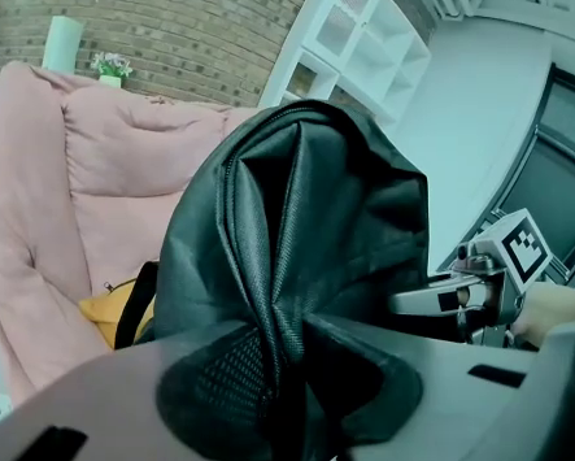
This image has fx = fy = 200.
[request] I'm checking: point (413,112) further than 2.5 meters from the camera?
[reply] Nope
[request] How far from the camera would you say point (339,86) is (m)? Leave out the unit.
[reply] 1.22
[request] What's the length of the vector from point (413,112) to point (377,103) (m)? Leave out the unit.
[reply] 0.58
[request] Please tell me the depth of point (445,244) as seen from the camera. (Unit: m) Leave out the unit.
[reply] 1.26
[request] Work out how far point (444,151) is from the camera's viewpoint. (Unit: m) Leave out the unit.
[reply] 1.22
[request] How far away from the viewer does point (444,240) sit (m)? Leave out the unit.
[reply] 1.27
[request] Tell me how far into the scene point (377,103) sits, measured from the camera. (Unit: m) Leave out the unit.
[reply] 1.13
